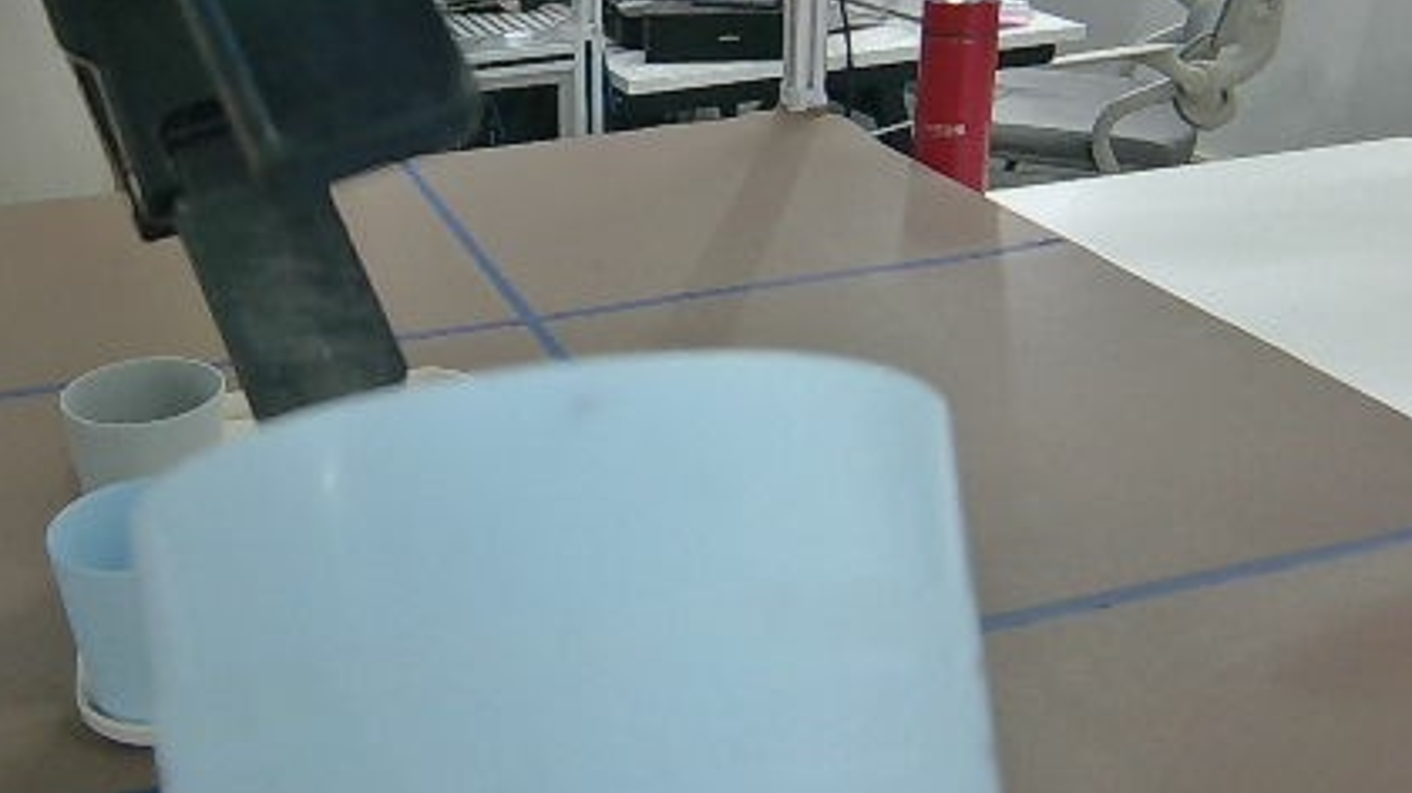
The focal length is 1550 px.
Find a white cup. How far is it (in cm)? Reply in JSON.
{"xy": [576, 707], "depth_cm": 10.0}
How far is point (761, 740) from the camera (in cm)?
10.2
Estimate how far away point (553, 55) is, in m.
2.039
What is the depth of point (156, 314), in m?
1.060
